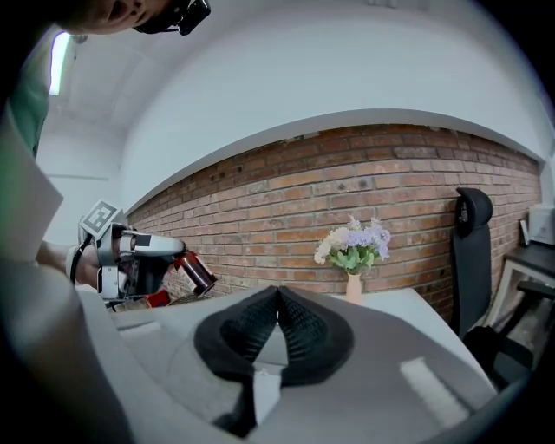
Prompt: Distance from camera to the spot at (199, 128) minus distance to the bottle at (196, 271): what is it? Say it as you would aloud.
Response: Thirty-three centimetres

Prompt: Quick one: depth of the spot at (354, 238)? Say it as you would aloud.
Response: Thirty-three centimetres

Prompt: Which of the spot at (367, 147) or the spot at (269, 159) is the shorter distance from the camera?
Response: The spot at (367, 147)

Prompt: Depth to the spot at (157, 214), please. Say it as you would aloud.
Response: Ninety-six centimetres

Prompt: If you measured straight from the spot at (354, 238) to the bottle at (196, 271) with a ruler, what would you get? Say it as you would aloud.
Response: Thirty-seven centimetres

